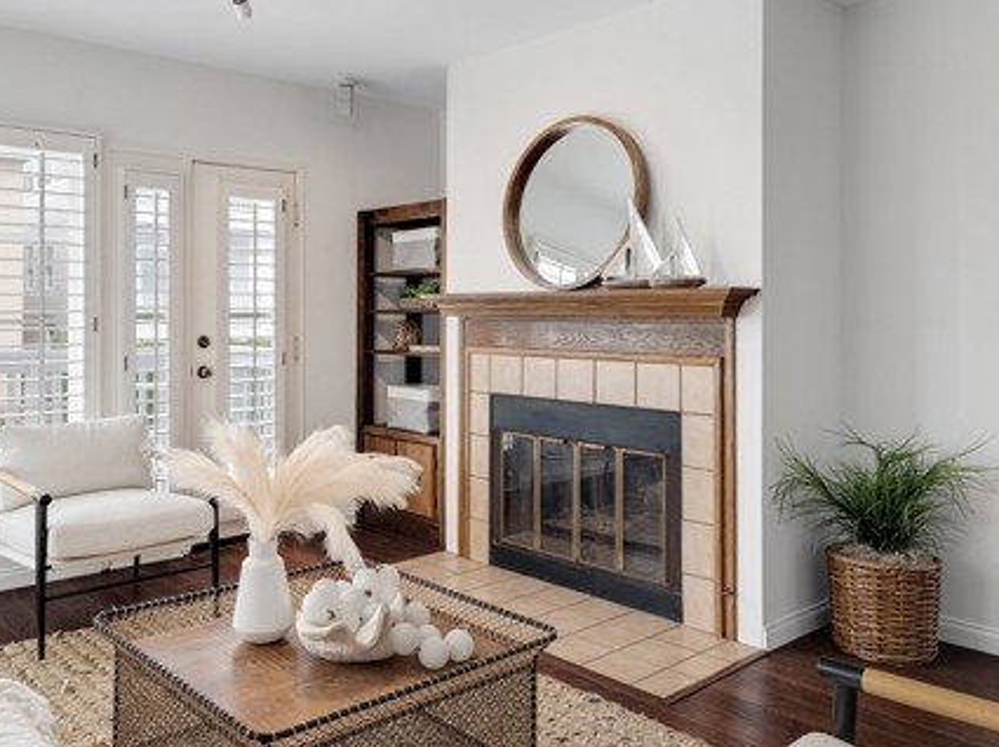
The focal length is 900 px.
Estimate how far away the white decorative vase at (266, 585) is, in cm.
224.2
